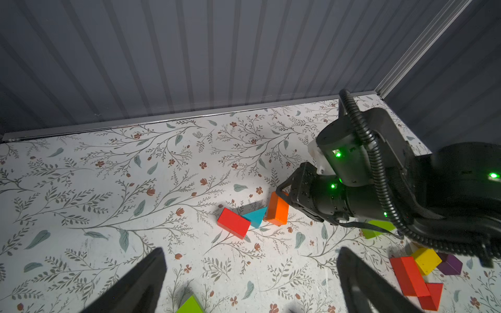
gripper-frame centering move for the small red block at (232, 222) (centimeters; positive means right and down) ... (-3.4, 16.5)
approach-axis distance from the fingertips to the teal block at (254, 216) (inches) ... 7.5
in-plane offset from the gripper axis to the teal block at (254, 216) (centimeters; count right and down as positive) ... (0.9, 16.4)
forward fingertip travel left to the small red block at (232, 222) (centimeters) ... 17.9
